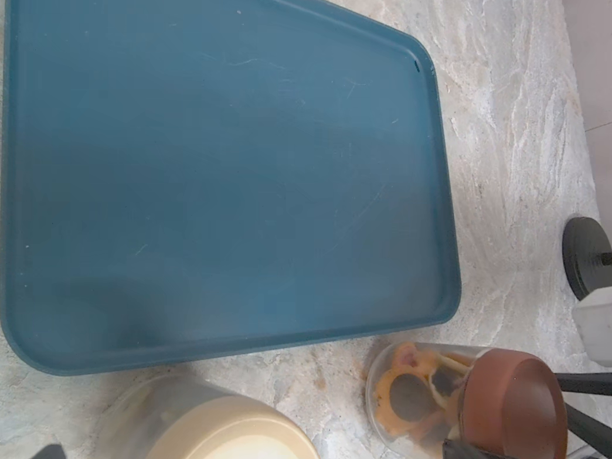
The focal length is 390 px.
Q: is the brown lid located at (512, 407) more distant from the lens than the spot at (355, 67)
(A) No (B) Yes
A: (A) No
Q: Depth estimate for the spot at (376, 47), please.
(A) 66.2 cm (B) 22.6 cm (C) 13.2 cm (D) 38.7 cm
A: (D) 38.7 cm
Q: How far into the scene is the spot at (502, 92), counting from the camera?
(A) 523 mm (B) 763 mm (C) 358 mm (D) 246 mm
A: (A) 523 mm
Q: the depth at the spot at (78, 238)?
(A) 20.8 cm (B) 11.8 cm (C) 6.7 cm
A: (A) 20.8 cm
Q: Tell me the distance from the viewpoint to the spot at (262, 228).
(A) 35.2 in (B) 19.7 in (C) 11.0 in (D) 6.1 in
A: (C) 11.0 in
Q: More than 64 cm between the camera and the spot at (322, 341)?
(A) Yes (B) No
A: (B) No
